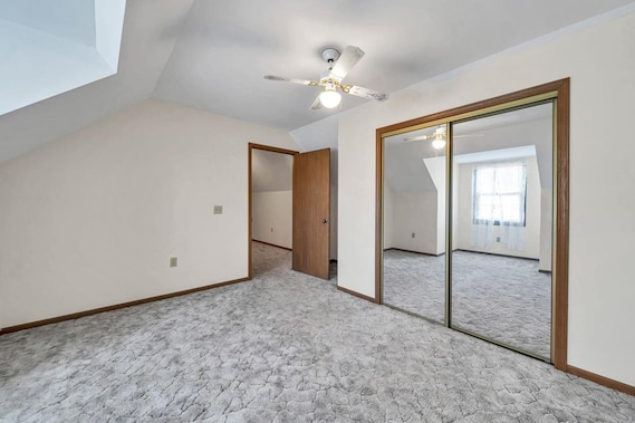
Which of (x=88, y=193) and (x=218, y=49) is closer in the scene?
(x=218, y=49)

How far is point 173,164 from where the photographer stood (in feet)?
10.8

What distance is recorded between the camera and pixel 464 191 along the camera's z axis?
8.03 ft

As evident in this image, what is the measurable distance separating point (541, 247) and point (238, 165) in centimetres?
359

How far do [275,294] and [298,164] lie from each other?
6.82 feet

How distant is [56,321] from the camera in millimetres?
2657

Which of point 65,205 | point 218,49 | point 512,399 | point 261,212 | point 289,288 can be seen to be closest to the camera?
point 512,399

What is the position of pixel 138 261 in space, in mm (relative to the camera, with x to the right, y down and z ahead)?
(-2011, 559, 3082)

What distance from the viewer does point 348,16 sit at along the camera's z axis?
5.25 feet

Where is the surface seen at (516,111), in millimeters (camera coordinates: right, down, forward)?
(1627, -823, 1962)

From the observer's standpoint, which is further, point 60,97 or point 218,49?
point 218,49

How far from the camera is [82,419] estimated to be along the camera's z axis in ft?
4.97

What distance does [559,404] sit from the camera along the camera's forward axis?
1.45 m

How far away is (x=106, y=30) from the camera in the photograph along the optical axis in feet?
4.97

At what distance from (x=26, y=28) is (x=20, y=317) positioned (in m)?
2.46

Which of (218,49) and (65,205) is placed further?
(65,205)

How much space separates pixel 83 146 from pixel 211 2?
219 cm

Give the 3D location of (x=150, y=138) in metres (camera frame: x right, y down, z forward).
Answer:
(-1.95, -0.87, 3.12)

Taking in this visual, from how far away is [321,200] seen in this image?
154 inches

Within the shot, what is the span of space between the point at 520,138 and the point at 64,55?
3298mm

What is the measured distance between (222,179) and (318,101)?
2140 millimetres

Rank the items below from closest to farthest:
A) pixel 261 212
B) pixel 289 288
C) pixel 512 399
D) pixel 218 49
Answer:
pixel 512 399 → pixel 218 49 → pixel 289 288 → pixel 261 212

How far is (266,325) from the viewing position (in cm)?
251
